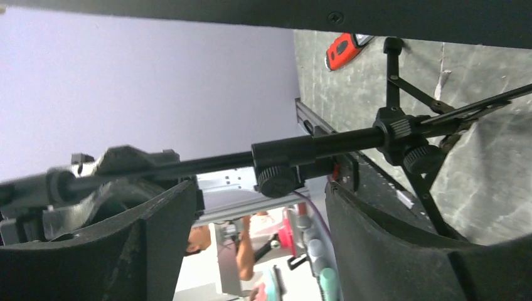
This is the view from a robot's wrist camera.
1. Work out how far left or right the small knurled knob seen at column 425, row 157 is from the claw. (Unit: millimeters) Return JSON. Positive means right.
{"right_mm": 97}
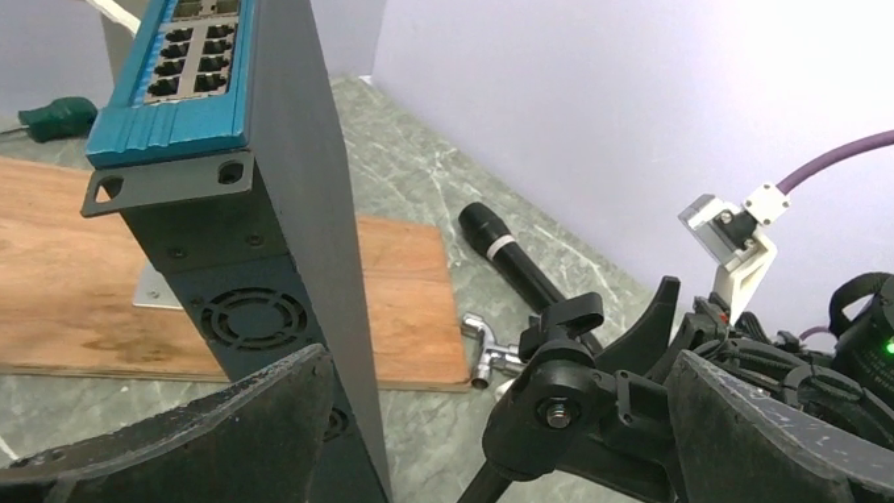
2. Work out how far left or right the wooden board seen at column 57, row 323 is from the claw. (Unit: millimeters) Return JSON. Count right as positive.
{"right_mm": -328}
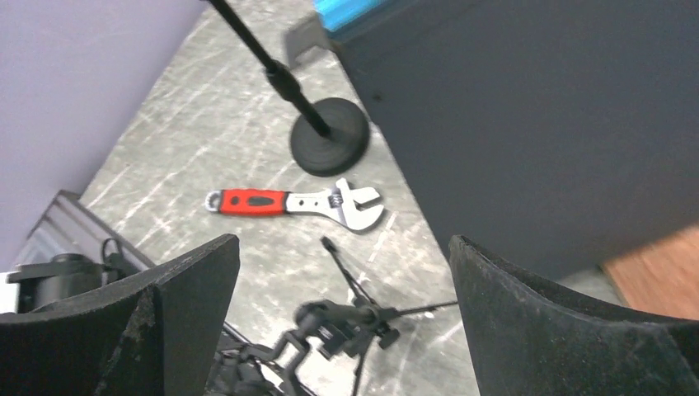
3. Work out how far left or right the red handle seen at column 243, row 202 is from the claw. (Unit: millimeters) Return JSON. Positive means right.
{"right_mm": -143}
